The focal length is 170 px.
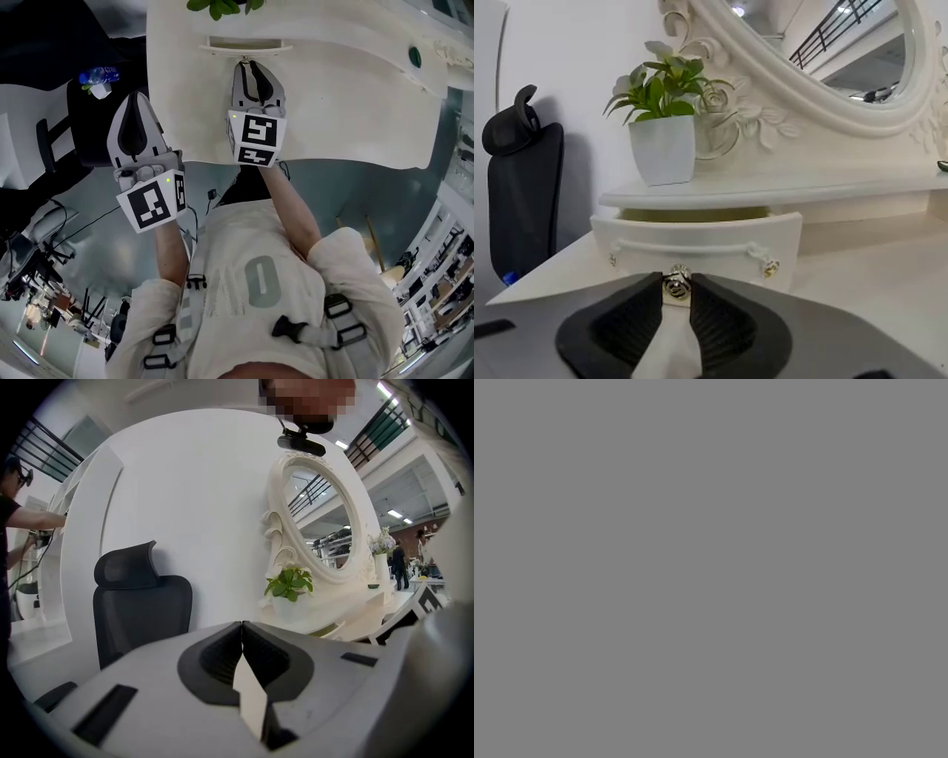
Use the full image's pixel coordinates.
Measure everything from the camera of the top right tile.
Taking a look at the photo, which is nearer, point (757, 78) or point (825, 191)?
point (825, 191)

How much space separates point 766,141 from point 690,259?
0.662 ft

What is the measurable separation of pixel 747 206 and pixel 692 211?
4.7 cm

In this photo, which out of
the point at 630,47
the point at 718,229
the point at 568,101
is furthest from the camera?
the point at 568,101

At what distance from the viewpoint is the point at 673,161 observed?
0.560ft

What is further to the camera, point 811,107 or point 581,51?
point 581,51

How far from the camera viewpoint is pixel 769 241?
122mm

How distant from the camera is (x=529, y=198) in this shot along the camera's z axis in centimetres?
29.5

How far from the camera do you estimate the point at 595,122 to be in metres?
0.348

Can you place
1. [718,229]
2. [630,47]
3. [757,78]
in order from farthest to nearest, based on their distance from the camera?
[630,47] → [757,78] → [718,229]

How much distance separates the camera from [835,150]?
0.793ft

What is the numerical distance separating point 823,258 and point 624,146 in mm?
416

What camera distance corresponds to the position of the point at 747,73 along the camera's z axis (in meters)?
0.222

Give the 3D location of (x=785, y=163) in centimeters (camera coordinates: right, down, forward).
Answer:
(11.1, -4.0, 25.3)

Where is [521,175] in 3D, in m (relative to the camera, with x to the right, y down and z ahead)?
(-0.524, -0.044, 0.308)

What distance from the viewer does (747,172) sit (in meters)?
0.262

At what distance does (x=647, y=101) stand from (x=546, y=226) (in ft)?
1.217

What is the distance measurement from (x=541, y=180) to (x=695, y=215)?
41.4 cm

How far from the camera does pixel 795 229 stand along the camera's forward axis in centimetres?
12.4

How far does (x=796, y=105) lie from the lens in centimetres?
22.8

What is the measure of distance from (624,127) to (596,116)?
9.0cm

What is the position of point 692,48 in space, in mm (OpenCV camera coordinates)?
(-19, -208, 213)

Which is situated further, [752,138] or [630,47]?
[630,47]
